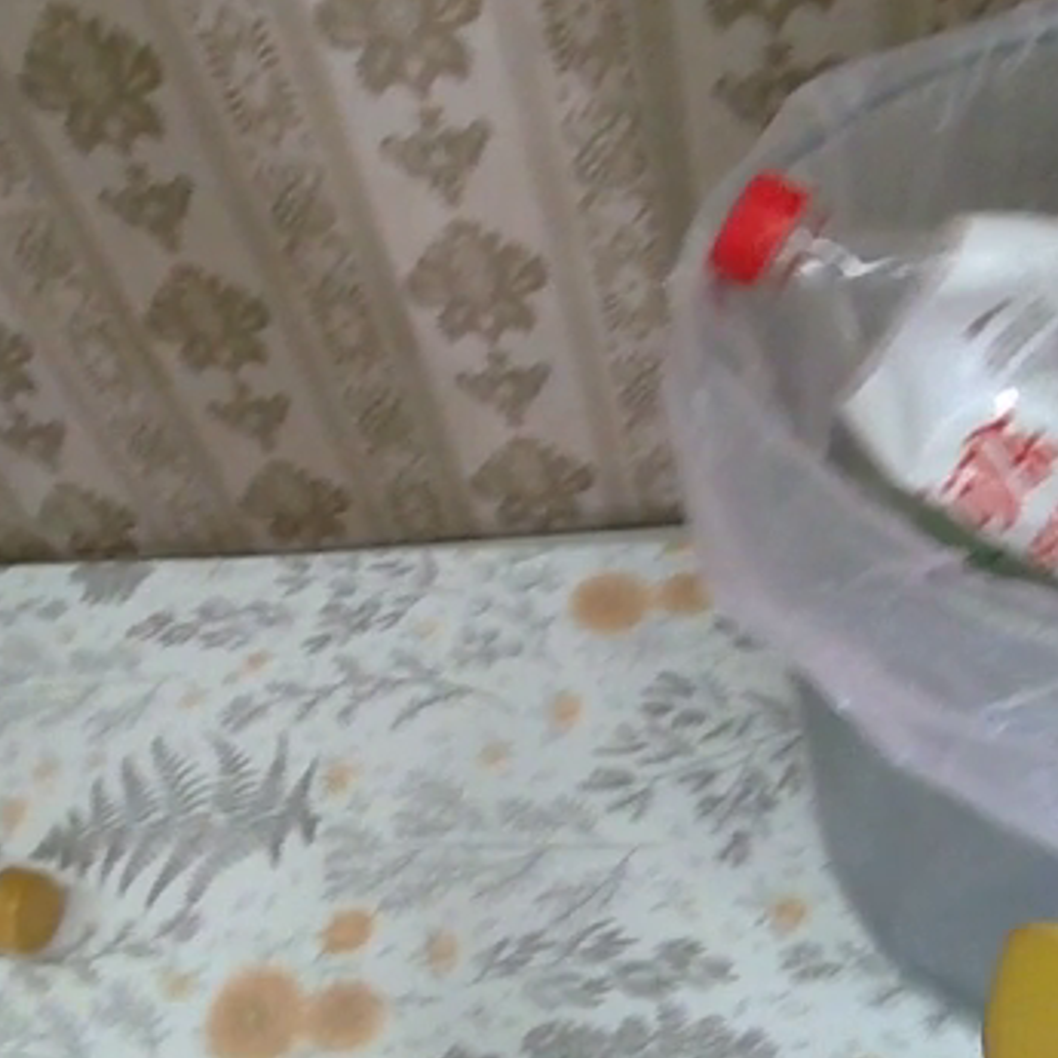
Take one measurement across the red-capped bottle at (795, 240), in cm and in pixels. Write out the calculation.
True size ~ 5.1 cm
Edges: (729, 214), (914, 287)
Size in pixels = sqrt((914 - 729)**2 + (287 - 214)**2) = 199 px
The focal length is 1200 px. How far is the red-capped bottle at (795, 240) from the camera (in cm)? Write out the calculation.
Distance from the camera = focal length * true size / size in pixels = 1200 * 5.1 / 199 = 30.8 cm
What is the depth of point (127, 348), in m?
0.64
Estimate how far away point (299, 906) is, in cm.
55.7
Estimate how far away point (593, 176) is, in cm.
51.7
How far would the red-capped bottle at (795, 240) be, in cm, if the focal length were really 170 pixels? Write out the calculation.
Distance from the camera = focal length * true size / size in pixels = 170 * 5.1 / 199 = 4.4 cm
